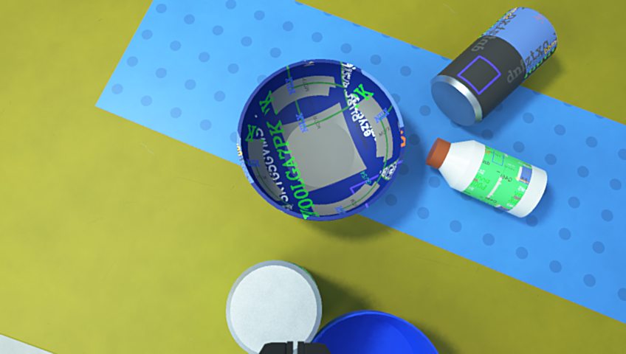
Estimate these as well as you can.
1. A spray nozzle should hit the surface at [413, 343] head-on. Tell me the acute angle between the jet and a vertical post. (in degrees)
75
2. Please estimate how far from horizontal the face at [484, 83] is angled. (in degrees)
14
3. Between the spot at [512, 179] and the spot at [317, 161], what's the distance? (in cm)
19
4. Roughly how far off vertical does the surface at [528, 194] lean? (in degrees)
67
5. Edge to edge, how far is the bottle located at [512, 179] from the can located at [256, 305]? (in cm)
16
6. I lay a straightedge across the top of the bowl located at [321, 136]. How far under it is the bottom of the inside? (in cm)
6
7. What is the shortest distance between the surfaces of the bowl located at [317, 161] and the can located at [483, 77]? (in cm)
6
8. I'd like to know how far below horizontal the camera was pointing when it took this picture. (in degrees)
78
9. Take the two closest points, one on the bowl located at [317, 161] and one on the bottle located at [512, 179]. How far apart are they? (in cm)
4
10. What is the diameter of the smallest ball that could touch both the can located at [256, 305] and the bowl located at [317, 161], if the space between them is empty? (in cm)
4
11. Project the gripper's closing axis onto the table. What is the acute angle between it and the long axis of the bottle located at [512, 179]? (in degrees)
24
